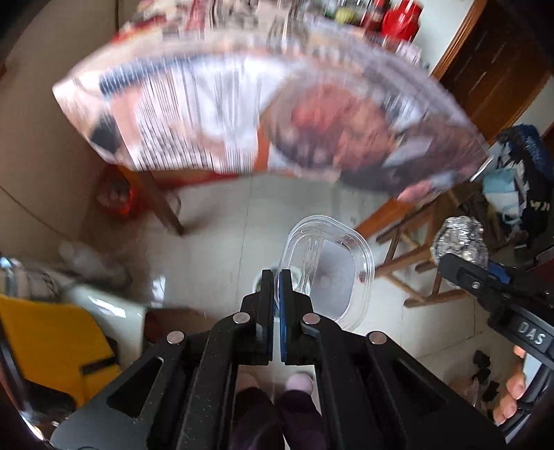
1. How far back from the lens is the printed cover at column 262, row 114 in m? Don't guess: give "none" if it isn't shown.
0.243
